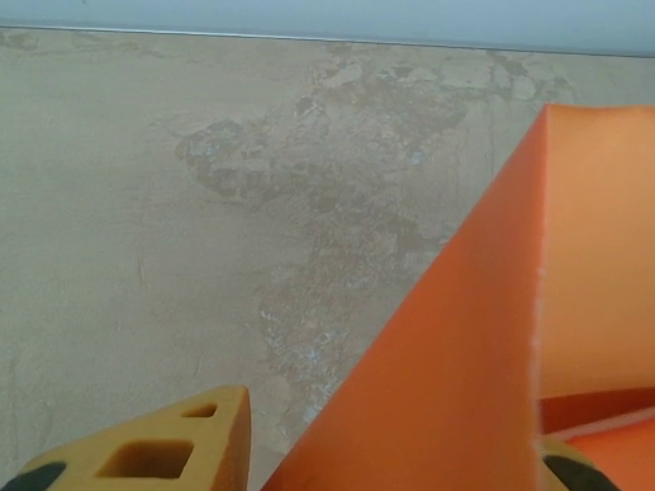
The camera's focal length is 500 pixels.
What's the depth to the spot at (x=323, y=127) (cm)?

I'd say 37.9 cm.

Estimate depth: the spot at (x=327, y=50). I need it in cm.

Around 44.6 cm.

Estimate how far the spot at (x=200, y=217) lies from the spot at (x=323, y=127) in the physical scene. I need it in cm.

Best guess: 13.0 cm.

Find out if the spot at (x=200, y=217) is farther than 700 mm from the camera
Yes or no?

no

